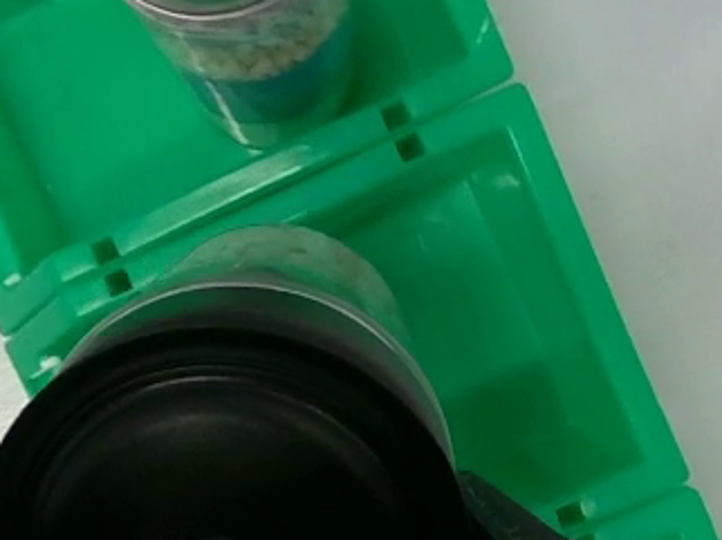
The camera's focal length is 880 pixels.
depth from camera for the surface at [135, 520]
Report lengths in cm. Digits only.

10.0

Figure out whether the surface at [433, 276] or the surface at [72, 285] is nearer the camera.

surface at [72, 285]

Let me know the depth of the surface at [258, 99]. Report lengths in cm. Digits only.

23.8

If you measured from the camera, would the surface at [187, 75] or the surface at [151, 77] be closer?

surface at [187, 75]

